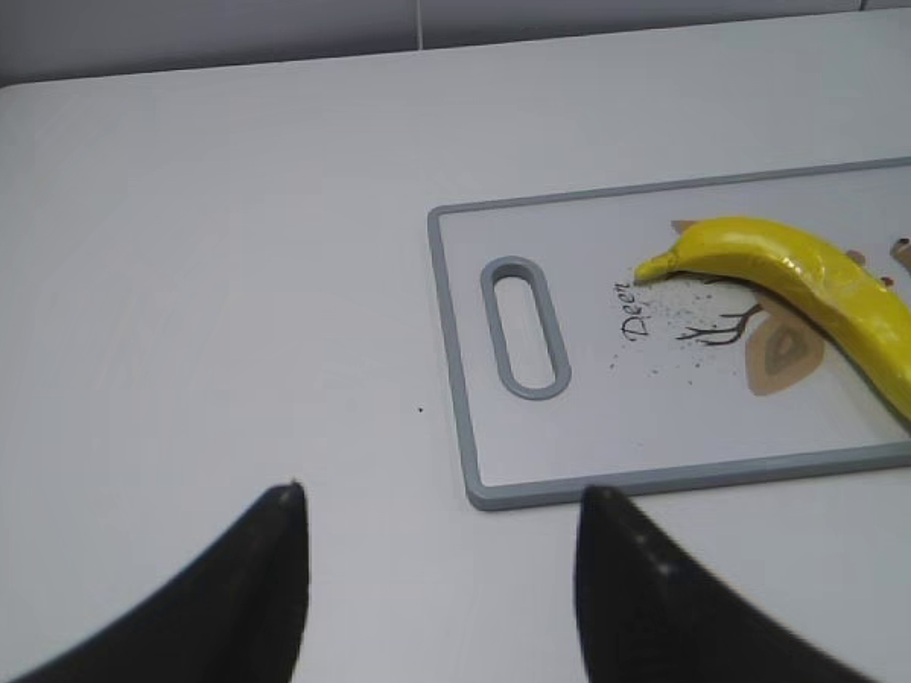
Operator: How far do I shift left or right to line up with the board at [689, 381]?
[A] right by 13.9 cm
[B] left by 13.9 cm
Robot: [A] right by 13.9 cm
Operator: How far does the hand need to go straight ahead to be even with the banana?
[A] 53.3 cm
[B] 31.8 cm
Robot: [B] 31.8 cm
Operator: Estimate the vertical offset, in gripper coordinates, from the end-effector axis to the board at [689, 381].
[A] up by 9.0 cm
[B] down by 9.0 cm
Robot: [B] down by 9.0 cm
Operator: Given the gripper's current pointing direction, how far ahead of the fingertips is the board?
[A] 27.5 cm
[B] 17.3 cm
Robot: [A] 27.5 cm
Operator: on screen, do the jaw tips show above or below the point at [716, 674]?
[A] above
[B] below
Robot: [A] above
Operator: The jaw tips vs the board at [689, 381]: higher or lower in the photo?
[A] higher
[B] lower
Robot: [B] lower
